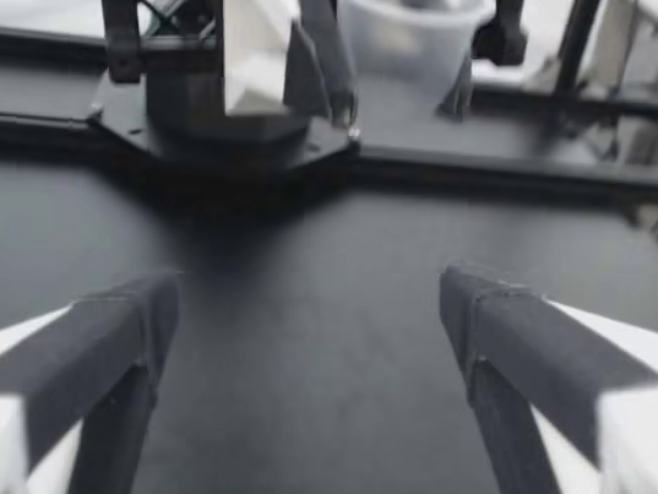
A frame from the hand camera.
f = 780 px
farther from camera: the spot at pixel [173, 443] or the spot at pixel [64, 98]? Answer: the spot at pixel [64, 98]
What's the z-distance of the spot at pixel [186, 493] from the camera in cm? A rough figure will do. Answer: 34 cm
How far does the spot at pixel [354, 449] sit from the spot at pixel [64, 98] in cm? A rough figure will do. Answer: 40 cm
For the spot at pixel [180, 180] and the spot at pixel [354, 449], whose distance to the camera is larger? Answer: the spot at pixel [180, 180]
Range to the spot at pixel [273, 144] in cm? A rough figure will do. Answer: 56 cm
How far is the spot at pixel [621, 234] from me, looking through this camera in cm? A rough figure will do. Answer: 56 cm
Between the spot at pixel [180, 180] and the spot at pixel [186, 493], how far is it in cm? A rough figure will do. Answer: 26 cm
